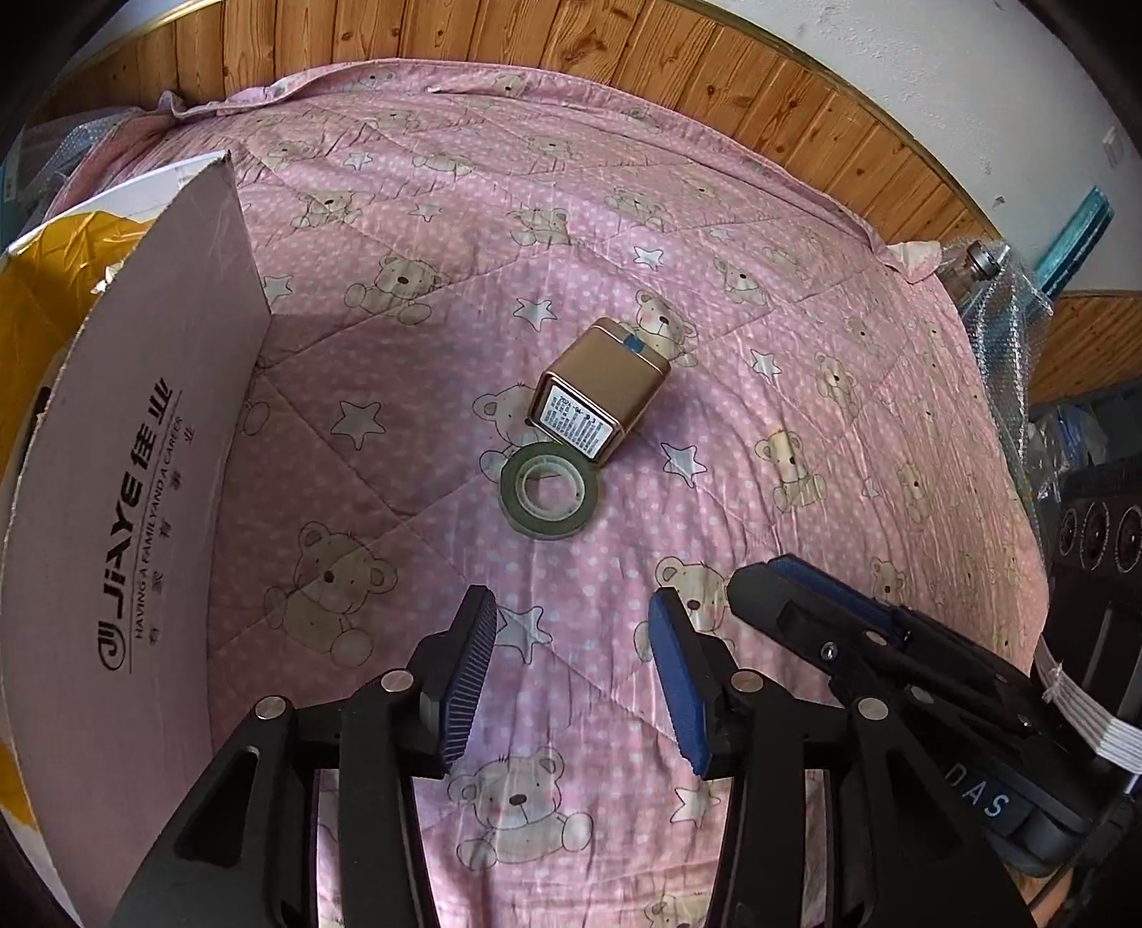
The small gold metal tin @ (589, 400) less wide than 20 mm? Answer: No
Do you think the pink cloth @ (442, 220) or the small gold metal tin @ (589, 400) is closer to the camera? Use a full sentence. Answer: Checking the pink cloth @ (442, 220) against the small gold metal tin @ (589, 400), the one with less depth is the small gold metal tin.
